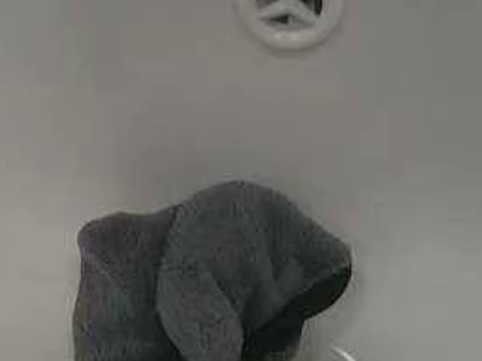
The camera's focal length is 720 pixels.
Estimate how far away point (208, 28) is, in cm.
20.5
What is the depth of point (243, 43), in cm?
20.6
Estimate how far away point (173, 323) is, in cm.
18.3
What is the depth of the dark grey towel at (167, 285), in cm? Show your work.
True span ≈ 6.6 cm
Edge pixels: (81, 257), (301, 330)
Span in the image = √((301 - 81)² + (330 - 257)²) = 232 px
Depth = focal length · true span / span in the image = 720 · 6.6 / 232 = 20.5 cm
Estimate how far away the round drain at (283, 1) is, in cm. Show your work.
True span ≈ 2.8 cm
Edge pixels: (238, 1), (343, 1)
Span in the image = 343 - 238 = 105 px
Depth = focal length · true span / span in the image = 720 · 2.8 / 105 = 19.2 cm
